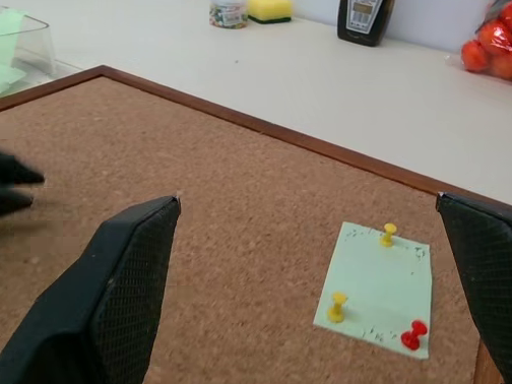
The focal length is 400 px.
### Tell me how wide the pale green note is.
Approximately 52 mm.

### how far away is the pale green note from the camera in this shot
Approximately 200 mm.

